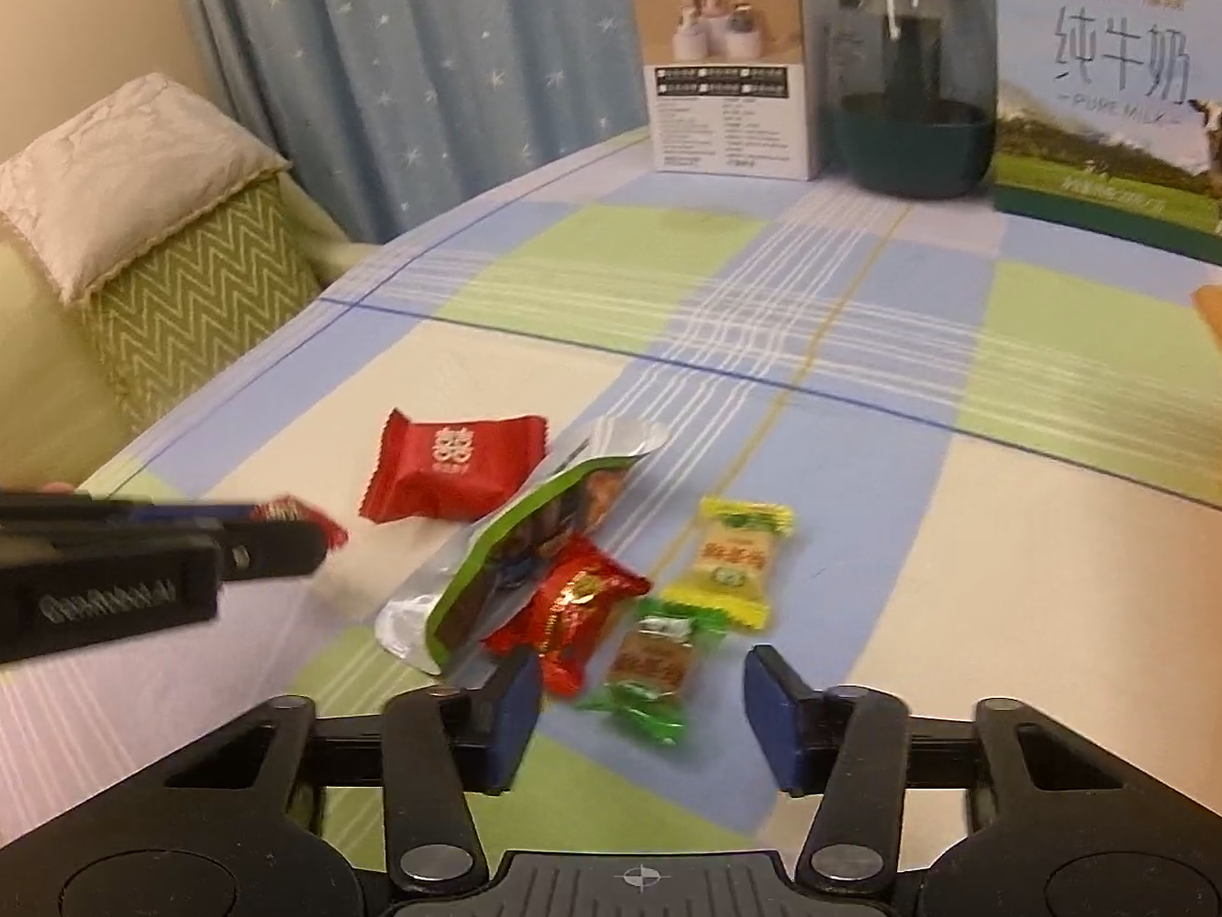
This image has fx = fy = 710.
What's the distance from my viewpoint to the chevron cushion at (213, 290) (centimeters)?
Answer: Estimated at 89.8 cm.
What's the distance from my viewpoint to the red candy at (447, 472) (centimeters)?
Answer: Estimated at 24.8 cm.
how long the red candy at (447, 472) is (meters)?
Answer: Somewhere around 0.059 m.
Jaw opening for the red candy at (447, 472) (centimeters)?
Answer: Around 3.6 cm across.
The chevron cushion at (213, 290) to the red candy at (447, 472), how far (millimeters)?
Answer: About 922 mm apart.
